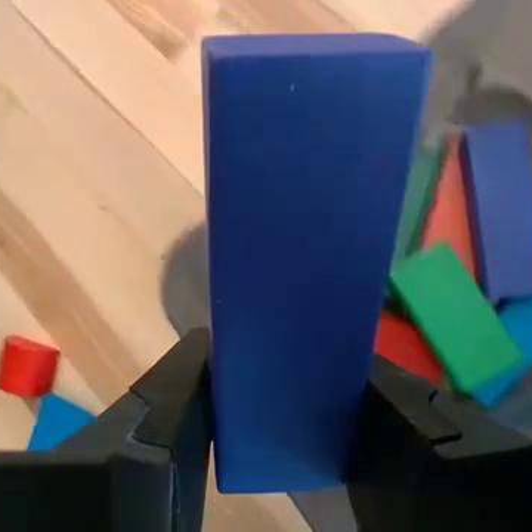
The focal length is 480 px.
Given a 6 cm finger opening, is the green block seen at (x=438, y=290) too wide?
Answer:
No.
Seen in the photo, is the green block seen at (x=438, y=290) positioned left or right of the red cylinder?
Answer:
Right.
Is the red cylinder wider than 6 cm across?
Answer:
No.
